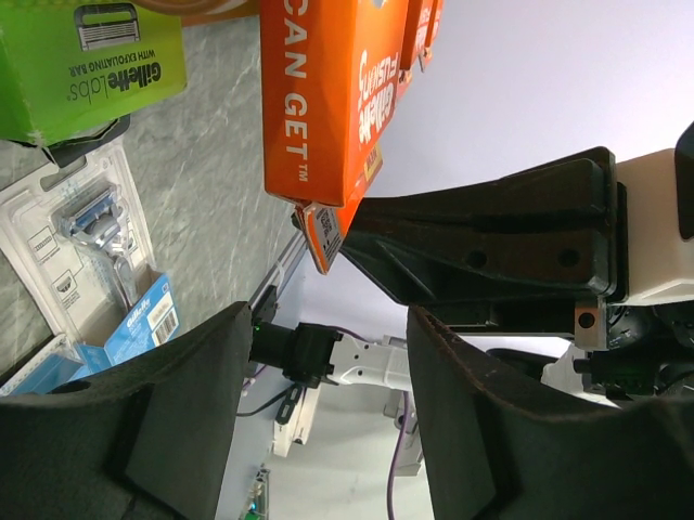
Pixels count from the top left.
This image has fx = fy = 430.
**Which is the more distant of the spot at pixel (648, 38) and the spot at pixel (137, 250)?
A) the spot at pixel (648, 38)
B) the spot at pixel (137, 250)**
A)

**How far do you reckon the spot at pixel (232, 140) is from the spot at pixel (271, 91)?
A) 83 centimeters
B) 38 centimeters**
B)

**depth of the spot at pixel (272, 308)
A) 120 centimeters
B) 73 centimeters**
B)

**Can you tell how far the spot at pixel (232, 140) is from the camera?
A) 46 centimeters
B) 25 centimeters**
A)

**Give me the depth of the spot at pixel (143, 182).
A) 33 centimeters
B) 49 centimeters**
A)

